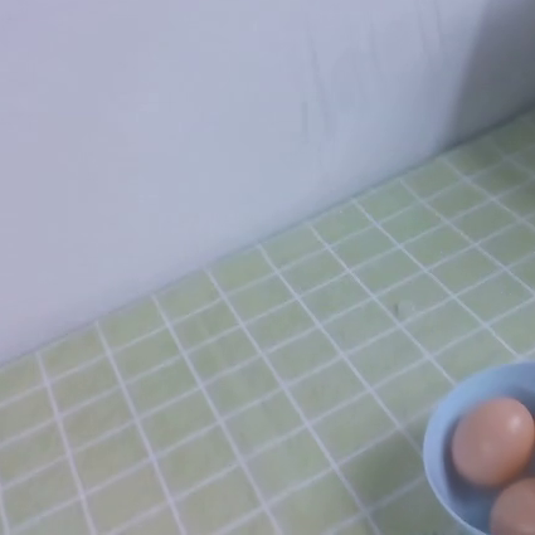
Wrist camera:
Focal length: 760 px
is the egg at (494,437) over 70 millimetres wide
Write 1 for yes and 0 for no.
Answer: 0
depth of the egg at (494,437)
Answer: That's 41.4 centimetres.
